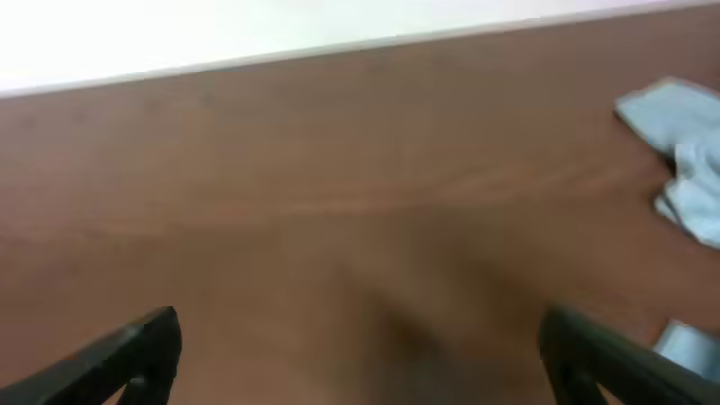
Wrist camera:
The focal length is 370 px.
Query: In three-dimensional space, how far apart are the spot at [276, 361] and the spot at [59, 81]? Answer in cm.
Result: 63.7cm
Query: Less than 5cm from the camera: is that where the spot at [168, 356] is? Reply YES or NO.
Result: NO
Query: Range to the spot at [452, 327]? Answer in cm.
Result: 24.3cm
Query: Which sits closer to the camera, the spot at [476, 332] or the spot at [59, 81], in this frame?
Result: The spot at [476, 332]
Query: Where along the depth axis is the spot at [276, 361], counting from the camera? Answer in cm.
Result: 24.3cm
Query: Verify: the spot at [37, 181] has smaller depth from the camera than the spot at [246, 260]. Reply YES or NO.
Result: NO
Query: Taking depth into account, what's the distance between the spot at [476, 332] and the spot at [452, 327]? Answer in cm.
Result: 1.5cm
